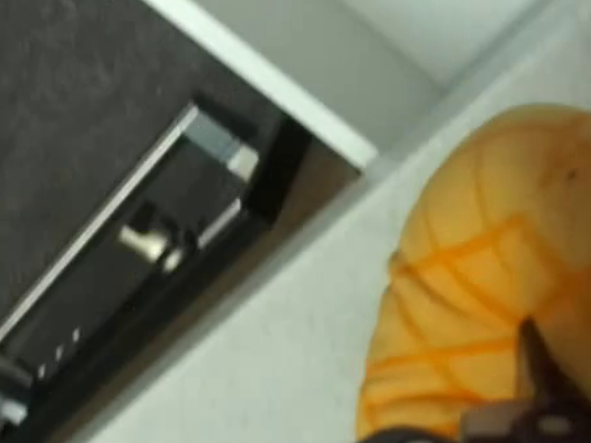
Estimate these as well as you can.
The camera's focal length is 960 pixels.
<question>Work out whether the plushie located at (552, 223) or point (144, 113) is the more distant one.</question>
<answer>Point (144, 113).</answer>
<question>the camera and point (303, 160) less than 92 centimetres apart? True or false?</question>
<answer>True.</answer>
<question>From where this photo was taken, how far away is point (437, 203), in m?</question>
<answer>0.177 metres.</answer>
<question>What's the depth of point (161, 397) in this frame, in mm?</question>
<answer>446 millimetres.</answer>
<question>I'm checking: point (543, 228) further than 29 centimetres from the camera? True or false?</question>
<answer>False.</answer>
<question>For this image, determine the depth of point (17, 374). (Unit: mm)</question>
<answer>917 millimetres.</answer>
